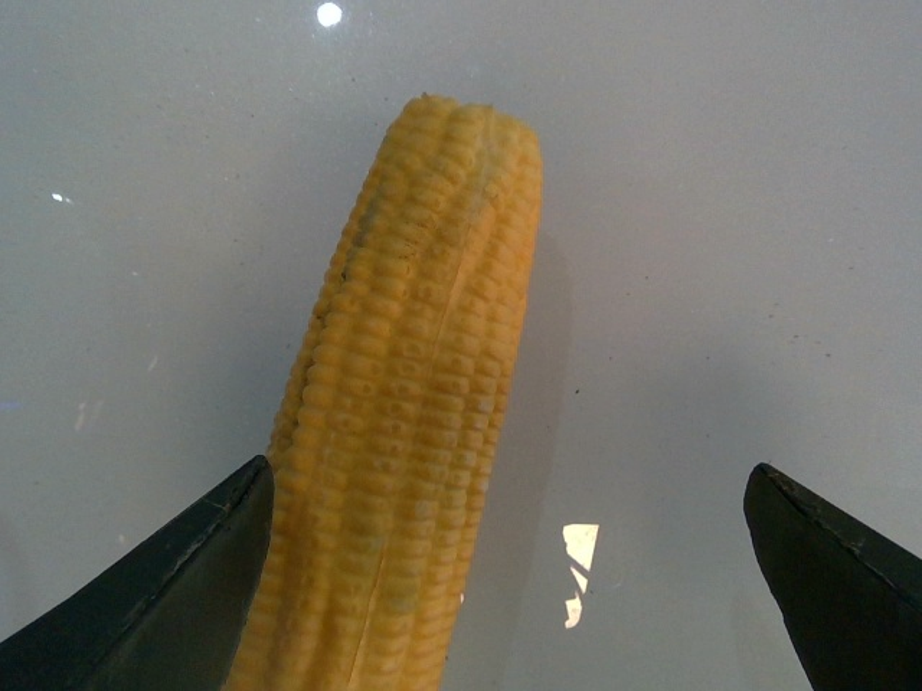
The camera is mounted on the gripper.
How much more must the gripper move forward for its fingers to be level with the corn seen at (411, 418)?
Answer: Around 12 mm.
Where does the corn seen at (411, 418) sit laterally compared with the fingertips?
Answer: 17 mm left.
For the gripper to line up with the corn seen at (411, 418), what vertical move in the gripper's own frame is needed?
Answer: 5 mm up.
